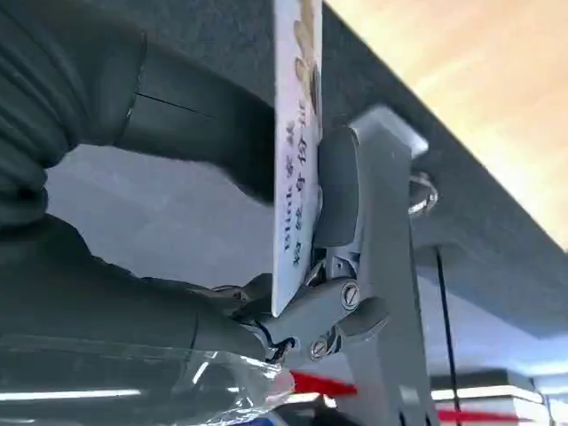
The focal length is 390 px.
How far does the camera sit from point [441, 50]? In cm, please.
About 25.8 centimeters.
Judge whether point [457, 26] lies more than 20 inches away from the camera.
No
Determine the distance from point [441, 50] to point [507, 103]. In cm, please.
roughly 7.7 centimeters
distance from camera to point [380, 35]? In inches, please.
Approximately 10.0 inches.
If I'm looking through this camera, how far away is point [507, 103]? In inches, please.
About 11.3 inches from the camera.
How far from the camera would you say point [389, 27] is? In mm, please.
I'd estimate 249 millimeters.
